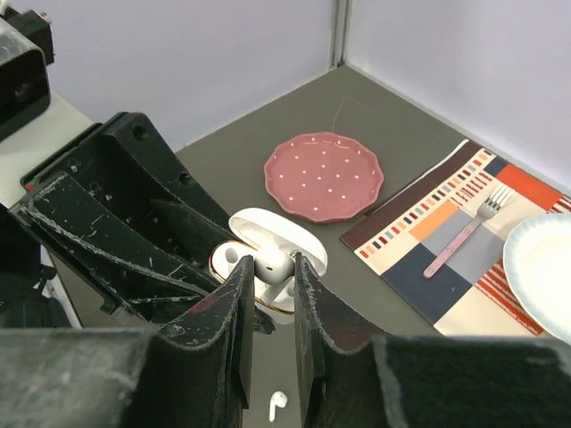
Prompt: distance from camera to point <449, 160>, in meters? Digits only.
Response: 0.618

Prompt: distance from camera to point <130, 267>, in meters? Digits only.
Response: 0.159

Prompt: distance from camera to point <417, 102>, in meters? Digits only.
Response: 0.728

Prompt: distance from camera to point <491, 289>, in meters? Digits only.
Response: 0.473

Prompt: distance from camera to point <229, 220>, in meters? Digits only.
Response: 0.172

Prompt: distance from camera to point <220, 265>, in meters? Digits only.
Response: 0.169

